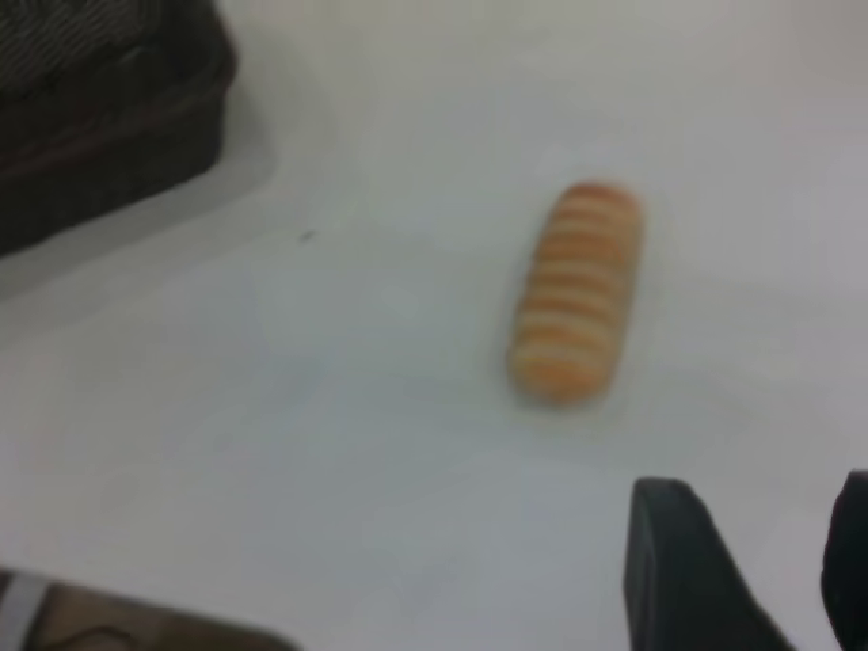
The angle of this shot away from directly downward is 30°.
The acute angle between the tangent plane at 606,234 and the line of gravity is 77°.
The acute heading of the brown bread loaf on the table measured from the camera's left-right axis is 74°.
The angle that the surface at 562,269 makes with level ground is 12°.
